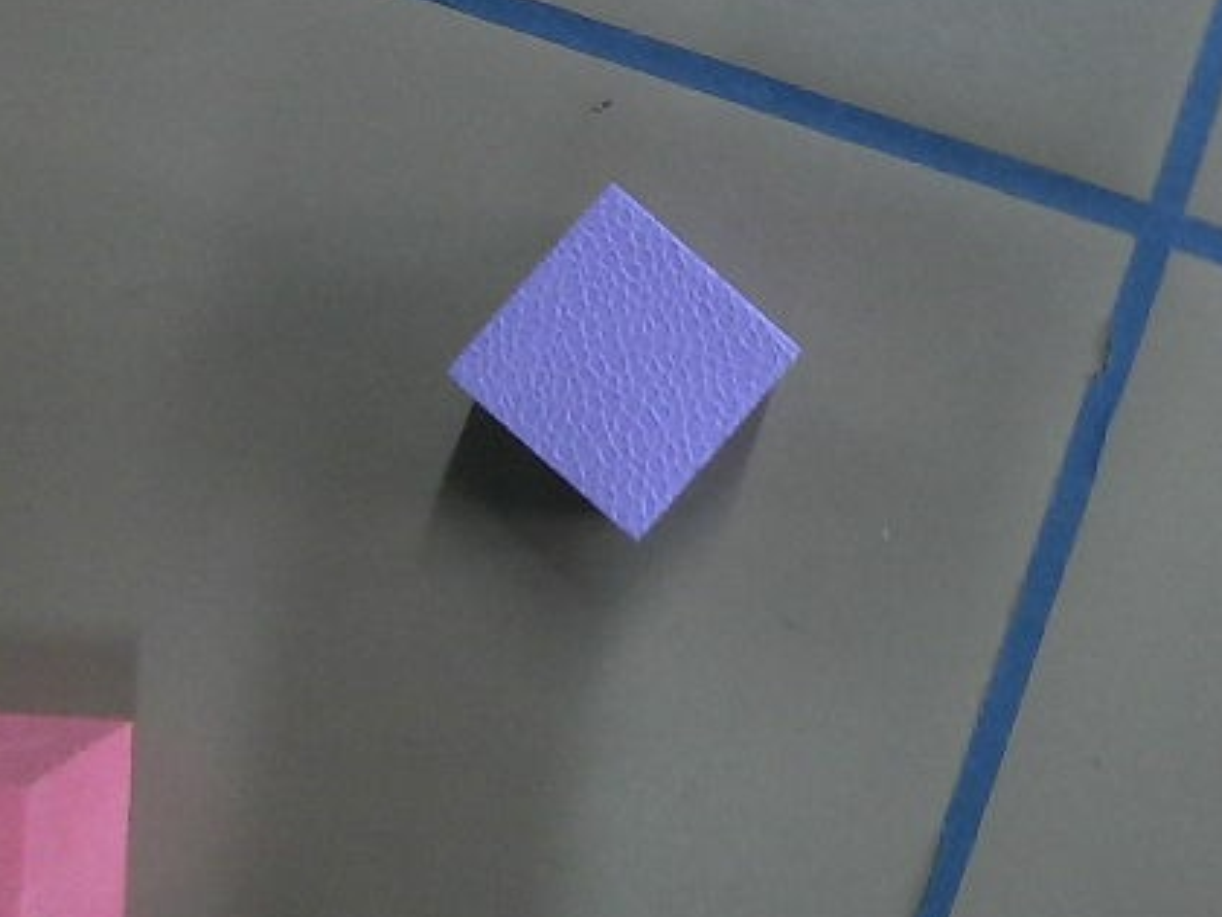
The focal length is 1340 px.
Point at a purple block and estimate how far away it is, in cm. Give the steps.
Location: (624, 362)
Opposite edges: (528, 276), (720, 446)
Apparent span = sqrt((720 - 528)^2 + (446 - 276)^2) = 256 px
True span: about 5.4 cm
Distance from the camera = focal length * true span / apparent span = 1340 * 5.4 / 256 = 28.3 cm
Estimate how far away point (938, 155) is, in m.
0.347
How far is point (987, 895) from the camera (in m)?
0.340
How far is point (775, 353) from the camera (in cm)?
28.4
